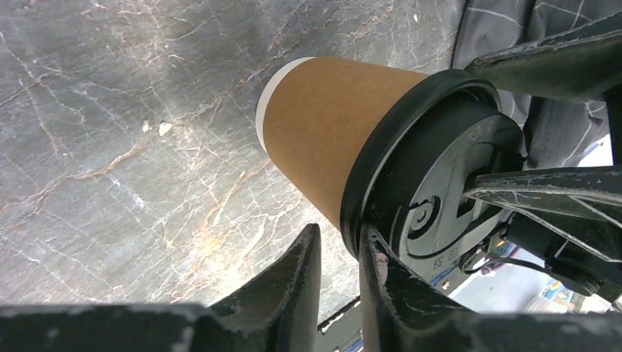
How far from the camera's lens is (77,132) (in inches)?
6.28

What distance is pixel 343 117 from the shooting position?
147 mm

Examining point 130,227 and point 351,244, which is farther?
point 130,227

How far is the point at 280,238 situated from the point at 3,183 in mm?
143

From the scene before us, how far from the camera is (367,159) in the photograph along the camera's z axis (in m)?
0.132

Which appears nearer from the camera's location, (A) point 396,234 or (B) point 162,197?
(A) point 396,234

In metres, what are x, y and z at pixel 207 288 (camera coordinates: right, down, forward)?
(-0.060, 0.065, 0.235)

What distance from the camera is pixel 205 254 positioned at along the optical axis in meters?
0.224

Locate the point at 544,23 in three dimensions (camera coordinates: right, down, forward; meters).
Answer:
(0.186, -0.122, 0.302)

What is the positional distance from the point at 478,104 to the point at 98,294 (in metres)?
0.189

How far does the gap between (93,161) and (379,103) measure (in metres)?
0.117

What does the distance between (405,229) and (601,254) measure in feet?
0.305

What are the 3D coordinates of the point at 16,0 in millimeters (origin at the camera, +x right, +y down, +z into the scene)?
(-92, -55, 133)

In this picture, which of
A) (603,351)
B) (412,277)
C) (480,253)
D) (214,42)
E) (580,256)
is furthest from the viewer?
(480,253)

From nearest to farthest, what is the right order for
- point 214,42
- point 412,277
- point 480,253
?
1. point 412,277
2. point 214,42
3. point 480,253

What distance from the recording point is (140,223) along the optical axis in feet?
0.631

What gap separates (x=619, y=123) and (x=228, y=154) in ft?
0.612

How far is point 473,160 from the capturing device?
0.469 feet

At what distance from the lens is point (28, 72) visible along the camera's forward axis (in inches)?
5.61

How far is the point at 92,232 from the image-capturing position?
0.590 feet

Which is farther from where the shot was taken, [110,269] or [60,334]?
[110,269]

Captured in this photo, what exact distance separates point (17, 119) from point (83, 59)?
0.099 feet

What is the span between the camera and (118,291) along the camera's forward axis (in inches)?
7.91
